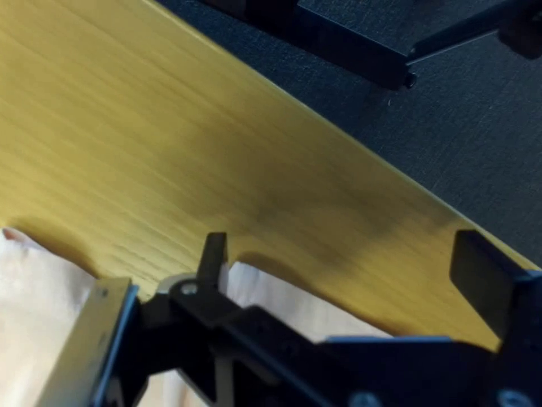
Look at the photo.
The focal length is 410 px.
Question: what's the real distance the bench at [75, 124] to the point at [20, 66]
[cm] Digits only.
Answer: 2.9

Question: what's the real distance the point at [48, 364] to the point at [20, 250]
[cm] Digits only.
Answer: 5.7

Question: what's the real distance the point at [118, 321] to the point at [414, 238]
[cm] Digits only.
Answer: 14.1

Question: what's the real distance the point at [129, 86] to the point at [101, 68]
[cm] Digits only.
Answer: 1.2

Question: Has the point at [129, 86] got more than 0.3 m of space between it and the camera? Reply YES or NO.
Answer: NO

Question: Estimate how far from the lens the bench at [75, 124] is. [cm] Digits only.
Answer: 17.1

